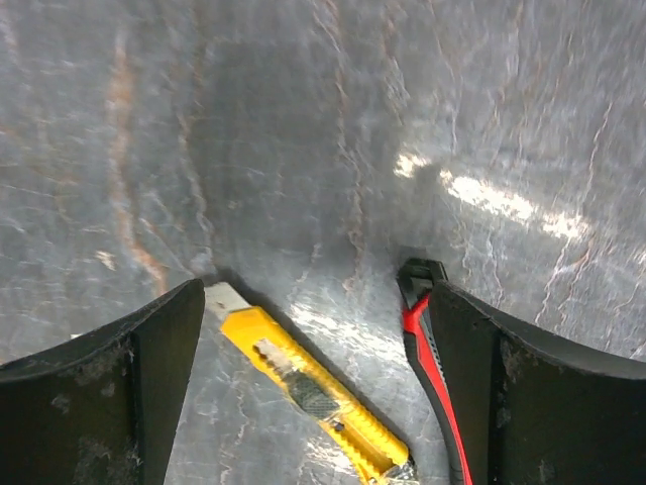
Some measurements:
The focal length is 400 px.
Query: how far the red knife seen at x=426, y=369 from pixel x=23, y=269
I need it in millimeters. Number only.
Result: 201
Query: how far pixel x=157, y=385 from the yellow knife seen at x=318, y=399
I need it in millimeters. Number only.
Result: 97
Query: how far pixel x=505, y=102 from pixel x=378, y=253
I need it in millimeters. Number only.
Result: 80
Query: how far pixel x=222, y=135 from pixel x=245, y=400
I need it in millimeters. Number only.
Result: 132
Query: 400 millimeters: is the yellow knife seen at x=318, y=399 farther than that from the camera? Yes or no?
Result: no
